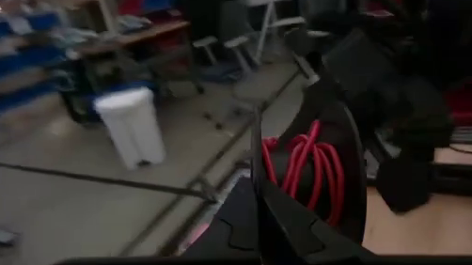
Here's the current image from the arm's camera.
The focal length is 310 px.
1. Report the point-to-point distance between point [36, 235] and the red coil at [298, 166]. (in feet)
Close to 8.1 ft.
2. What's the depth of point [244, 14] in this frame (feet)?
Around 9.6 ft.
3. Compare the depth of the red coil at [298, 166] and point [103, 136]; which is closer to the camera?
The red coil at [298, 166] is closer.
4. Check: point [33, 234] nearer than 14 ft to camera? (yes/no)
yes
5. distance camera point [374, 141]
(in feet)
Roughly 0.8 ft.
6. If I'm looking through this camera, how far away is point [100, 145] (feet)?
Approximately 10.8 ft.
